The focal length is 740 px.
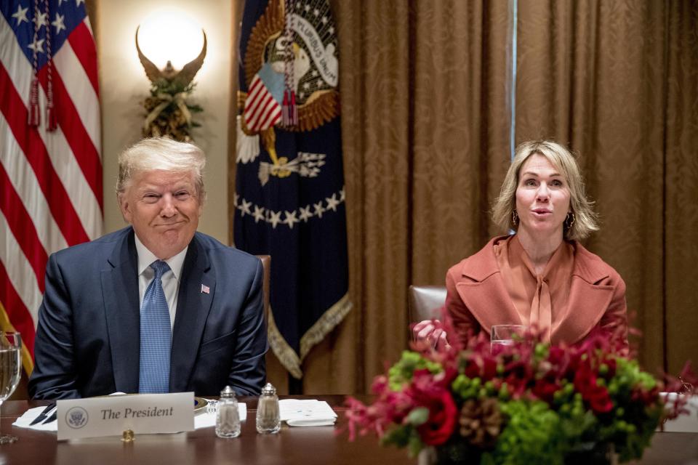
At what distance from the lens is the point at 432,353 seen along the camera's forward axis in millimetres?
1007

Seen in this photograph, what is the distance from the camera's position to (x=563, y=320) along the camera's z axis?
239cm

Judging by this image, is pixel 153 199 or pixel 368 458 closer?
pixel 368 458

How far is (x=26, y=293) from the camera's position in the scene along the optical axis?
3.66 meters

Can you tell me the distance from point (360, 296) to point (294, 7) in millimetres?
1457

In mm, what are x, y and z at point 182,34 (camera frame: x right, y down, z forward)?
(-832, -992, 3725)

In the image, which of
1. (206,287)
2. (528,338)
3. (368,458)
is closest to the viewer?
(528,338)

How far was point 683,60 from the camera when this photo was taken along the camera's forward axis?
3.66 metres

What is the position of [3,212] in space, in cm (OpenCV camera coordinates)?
(-170, -10, 366)

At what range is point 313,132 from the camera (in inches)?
144

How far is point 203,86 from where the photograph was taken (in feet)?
12.7

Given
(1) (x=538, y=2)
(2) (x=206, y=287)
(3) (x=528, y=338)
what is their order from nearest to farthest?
(3) (x=528, y=338) < (2) (x=206, y=287) < (1) (x=538, y=2)

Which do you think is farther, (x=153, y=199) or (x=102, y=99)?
(x=102, y=99)

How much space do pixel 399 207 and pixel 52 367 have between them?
1.99m

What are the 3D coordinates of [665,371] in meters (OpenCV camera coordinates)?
(1.54, 0.68, 3.62)

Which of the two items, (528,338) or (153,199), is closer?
(528,338)

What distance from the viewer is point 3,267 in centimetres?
365

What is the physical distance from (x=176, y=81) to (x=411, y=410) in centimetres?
305

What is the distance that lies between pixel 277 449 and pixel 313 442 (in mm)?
81

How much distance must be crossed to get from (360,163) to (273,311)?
2.78 feet

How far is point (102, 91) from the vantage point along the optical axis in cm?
387

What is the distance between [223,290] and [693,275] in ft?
8.23

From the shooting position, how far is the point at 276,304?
3.66 m
